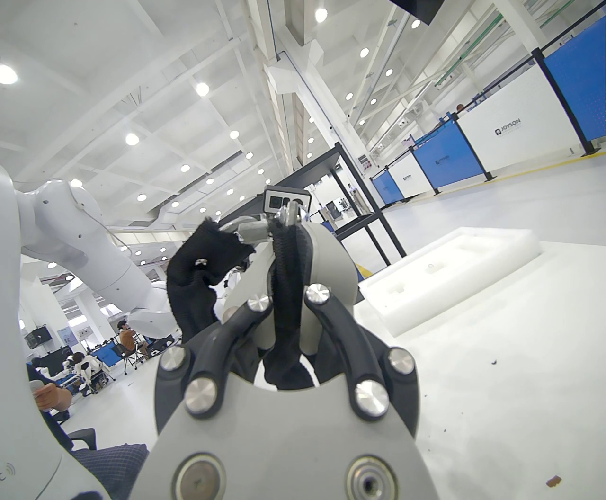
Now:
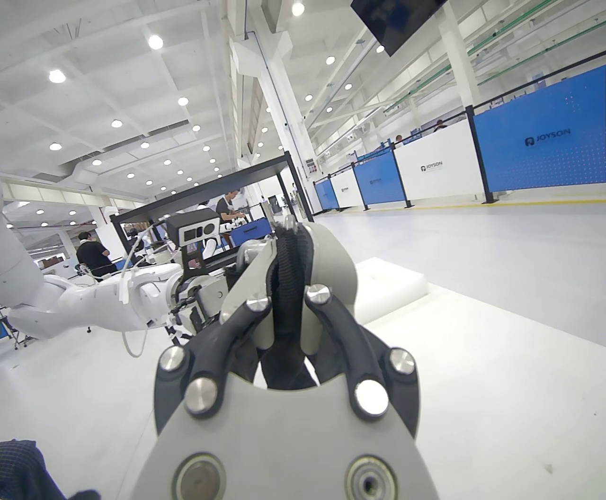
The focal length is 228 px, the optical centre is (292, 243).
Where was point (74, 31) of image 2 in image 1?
[137, 98]
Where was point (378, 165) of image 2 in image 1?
[441, 142]
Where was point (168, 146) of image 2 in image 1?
[229, 177]
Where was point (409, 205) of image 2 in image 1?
[489, 178]
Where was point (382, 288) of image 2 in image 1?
[479, 256]
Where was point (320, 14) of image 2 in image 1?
[344, 11]
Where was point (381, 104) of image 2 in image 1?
[431, 78]
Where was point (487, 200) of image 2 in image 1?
[587, 152]
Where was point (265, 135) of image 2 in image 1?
[313, 145]
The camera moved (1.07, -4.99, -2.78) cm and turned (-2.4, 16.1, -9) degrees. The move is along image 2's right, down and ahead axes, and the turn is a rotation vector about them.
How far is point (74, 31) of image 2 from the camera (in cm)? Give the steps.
Match in image 1: (137, 98)
Lens distortion: too large to triangulate
Depth by eye ≈ 268.2 cm
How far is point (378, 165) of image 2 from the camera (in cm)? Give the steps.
Match in image 1: (441, 142)
Lens distortion: too large to triangulate
Depth by eye ≈ 401.3 cm
